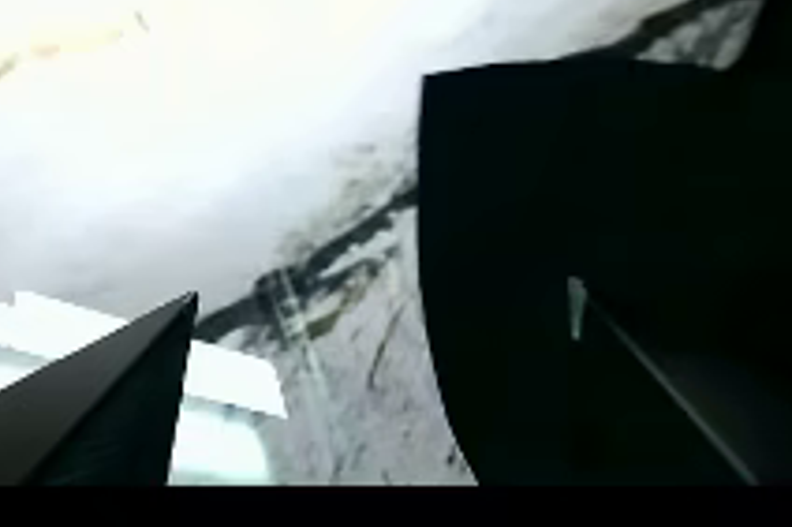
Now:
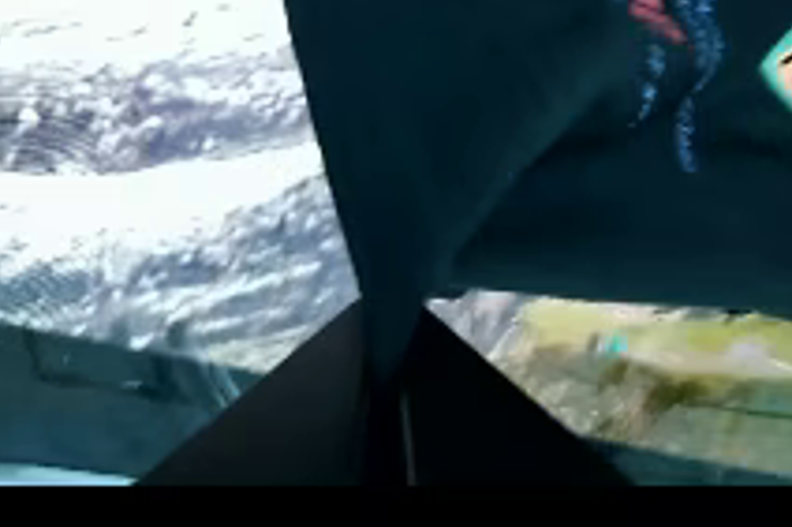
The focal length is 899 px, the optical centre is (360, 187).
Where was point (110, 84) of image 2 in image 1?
[230, 275]
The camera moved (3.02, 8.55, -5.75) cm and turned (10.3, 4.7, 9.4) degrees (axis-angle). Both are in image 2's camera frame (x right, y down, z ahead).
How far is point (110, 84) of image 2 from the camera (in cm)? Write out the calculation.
Same point in image 1: (230, 275)
Lens distortion: small
Without the rotation = (230, 275) rotated by (-10.3, -4.7, -9.4) degrees = (178, 473)
Shift in y = 473 - 84 = 389 px
Pixels from centre = 473 - 187 = 286 px
Depth = (focal length * move down - pixels from centre * move ahead) / shift = (899 * 8.55 - 286 * (-5.75)) / 389 = (7686.45 - (-1644.5)) / 389 = 9330.95 / 389 = 24.0 cm
